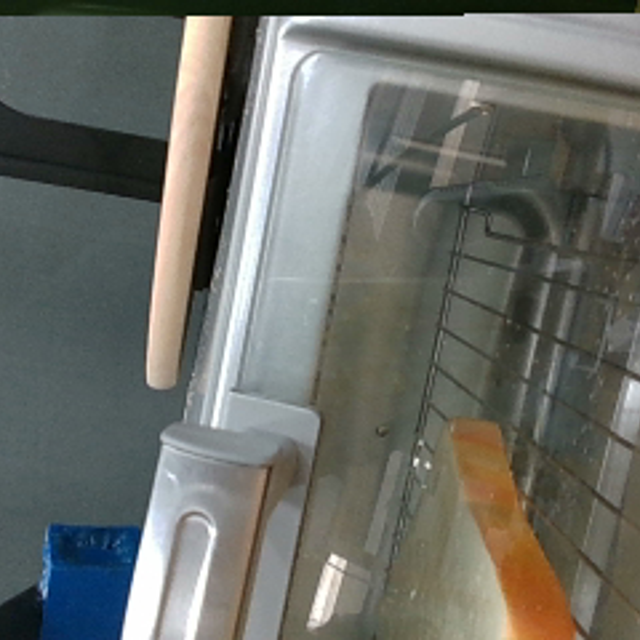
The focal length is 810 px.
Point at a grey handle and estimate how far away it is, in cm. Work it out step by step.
Pixel: (217, 534)
Opposite edges: (145, 525), (255, 548)
Size in pixels = √((255 − 145)² + (548 − 525)²) = 112 px
Physical size ≈ 2.0 cm
Distance = focal length × physical size / size in pixels = 810 × 2.0 / 112 = 14.5 cm
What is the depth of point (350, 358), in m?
0.191
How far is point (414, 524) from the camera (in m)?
0.204
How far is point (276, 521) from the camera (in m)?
0.189
